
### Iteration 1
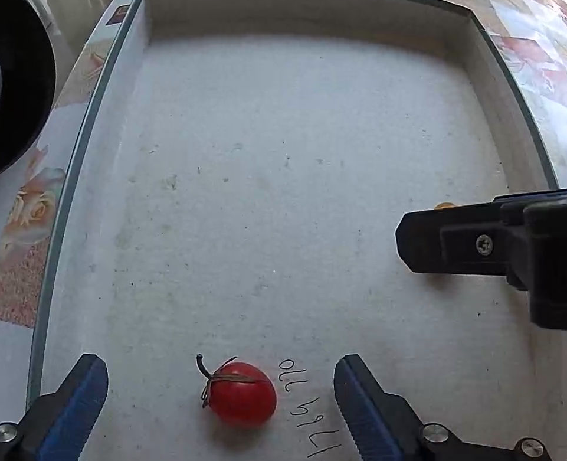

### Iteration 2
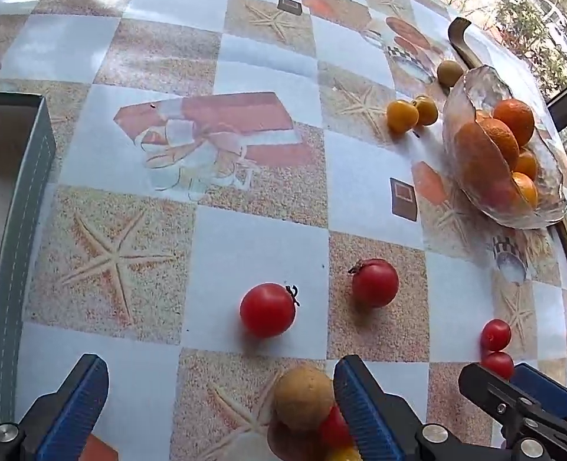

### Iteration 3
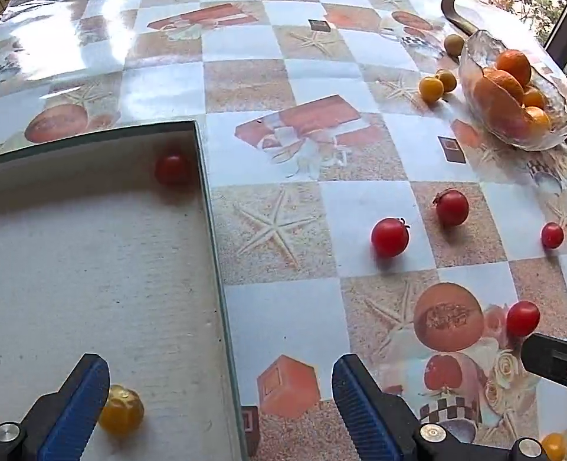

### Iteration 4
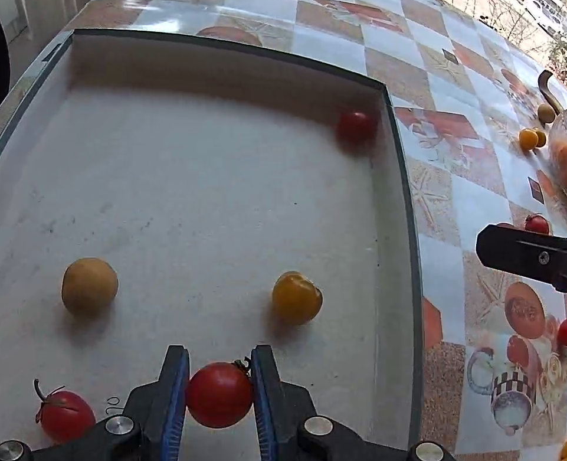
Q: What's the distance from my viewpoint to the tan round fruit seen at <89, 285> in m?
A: Around 0.127m.
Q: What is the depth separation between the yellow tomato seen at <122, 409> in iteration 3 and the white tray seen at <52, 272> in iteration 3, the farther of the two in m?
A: Around 0.043m.
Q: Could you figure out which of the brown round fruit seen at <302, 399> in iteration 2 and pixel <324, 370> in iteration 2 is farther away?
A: Pixel <324, 370> in iteration 2.
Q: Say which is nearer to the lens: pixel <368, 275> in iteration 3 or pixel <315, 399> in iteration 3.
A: Pixel <315, 399> in iteration 3.
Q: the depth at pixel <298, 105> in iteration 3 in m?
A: Around 0.259m.
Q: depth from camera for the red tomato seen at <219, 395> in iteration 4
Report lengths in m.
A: Around 0.103m.
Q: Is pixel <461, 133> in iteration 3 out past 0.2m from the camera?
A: Yep.
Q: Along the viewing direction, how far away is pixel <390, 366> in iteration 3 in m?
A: Around 0.178m.
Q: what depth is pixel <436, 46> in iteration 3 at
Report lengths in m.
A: Around 0.343m.
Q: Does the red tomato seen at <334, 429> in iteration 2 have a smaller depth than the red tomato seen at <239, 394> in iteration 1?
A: Nope.
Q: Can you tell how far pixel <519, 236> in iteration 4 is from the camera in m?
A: Around 0.132m.
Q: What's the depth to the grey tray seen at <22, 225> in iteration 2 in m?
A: Around 0.107m.
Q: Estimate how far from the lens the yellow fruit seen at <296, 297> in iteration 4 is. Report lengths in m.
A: Around 0.152m.
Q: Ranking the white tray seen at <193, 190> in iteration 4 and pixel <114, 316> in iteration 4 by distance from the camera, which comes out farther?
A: The white tray seen at <193, 190> in iteration 4.
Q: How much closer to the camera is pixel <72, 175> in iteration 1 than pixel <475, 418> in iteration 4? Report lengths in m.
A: 0.053m.
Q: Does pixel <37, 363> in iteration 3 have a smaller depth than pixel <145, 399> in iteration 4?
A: Nope.
